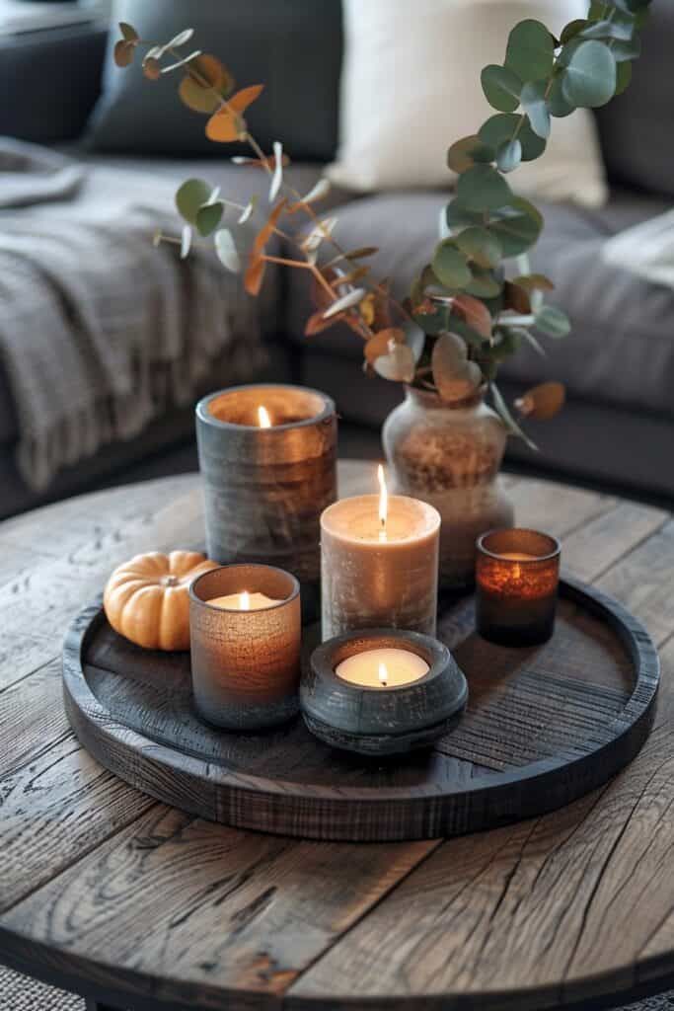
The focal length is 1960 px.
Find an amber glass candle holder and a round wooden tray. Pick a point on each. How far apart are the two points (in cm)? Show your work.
Amber glass candle holder: pixel (245, 647), depth ≈ 126.0 cm
Round wooden tray: pixel (399, 798), depth ≈ 118.2 cm
Offset across the image ≈ 12.9 cm
Depth offset = 126.0 − 118.2 = 7.8 cm
Distance = √(offset across the image² + depth offset²) = √(12.9² + 7.8²) = 15.1 cm
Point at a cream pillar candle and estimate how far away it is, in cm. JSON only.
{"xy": [379, 564], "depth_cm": 130.1}
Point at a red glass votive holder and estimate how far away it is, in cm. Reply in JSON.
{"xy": [516, 585], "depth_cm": 138.0}
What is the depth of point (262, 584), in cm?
131.7
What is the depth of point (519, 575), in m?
1.380
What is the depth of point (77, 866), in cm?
117.0
